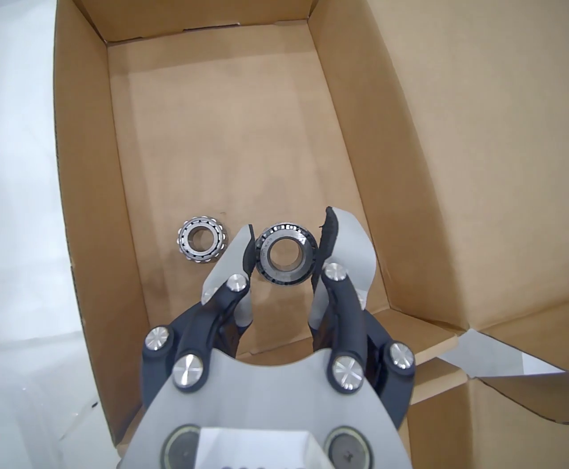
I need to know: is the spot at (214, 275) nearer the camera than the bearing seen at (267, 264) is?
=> Yep
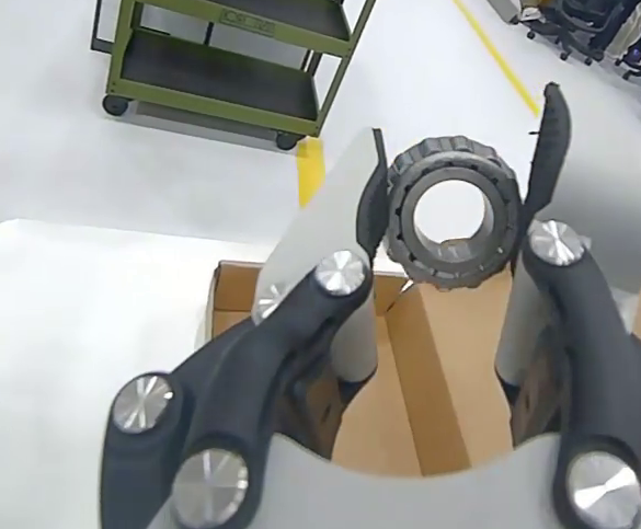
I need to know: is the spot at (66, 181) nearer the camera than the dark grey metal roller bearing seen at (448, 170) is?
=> Nope
